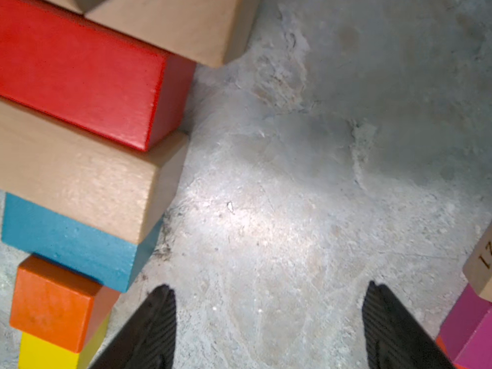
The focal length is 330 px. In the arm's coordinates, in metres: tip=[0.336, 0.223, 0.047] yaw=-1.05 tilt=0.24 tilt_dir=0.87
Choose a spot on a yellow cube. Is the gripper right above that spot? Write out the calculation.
Yellow cube: pixel (47, 360)
Where the gripper would land: (276, 244)
Offset right in the picture ≈ -0.091 m
Offset up in the picture ≈ -0.041 m
Picture right, in the arm's axes = (cos(yaw), sin(yaw)) = (cos(-1.05), sin(-1.05)) = (0.498, -0.867)
Picture up, in the arm's axes = (-sin(yaw), cos(yaw)) = (0.867, 0.498)
Move = offset right × picture right + offset up × picture up = -0.091 × (0.498, -0.867) + (-0.041) × (0.867, 0.498) = (-0.081, 0.058) m
Target = tip + move = (0.336, 0.223) + (-0.081, 0.058) = (0.255, 0.281) m
Distance to move = √((-0.081)² + 0.058²) = 0.100 m
Lined up (within 0.02 m)? 0.100 ≥ 0.02, so no
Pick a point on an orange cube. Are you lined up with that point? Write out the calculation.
Orange cube: pixel (64, 305)
Where the gripper would land: (276, 244)
Offset right in the picture ≈ -0.077 m
Offset up in the picture ≈ -0.014 m
Picture right, in the arm's axes = (cos(yaw), sin(yaw)) = (cos(-1.05), sin(-1.05)) = (0.498, -0.867)
Picture up, in the arm's axes = (-sin(yaw), cos(yaw)) = (0.867, 0.498)
Move = offset right × picture right + offset up × picture up = -0.077 × (0.498, -0.867) + (-0.014) × (0.867, 0.498) = (-0.050, 0.060) m
Target = tip + move = (0.336, 0.223) + (-0.050, 0.060) = (0.286, 0.283) m
Distance to move = √((-0.050)² + 0.060²) = 0.078 m
Lined up (within 0.02 m)? 0.078 ≥ 0.02, so no
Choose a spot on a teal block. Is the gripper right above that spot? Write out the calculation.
Teal block: pixel (40, 231)
Where the gripper would land: (276, 244)
Offset right in the picture ≈ -0.083 m
Offset up in the picture ≈ 0.013 m
Picture right, in the arm's axes = (cos(yaw), sin(yaw)) = (cos(-1.05), sin(-1.05)) = (0.498, -0.867)
Picture up, in the arm's axes = (-sin(yaw), cos(yaw)) = (0.867, 0.498)
Move = offset right × picture right + offset up × picture up = -0.083 × (0.498, -0.867) + 0.013 × (0.867, 0.498) = (-0.030, 0.078) m
Target = tip + move = (0.336, 0.223) + (-0.030, 0.078) = (0.306, 0.301) m
Distance to move = √((-0.030)² + 0.078²) = 0.084 m
Lined up (within 0.02 m)? 0.084 ≥ 0.02, so no
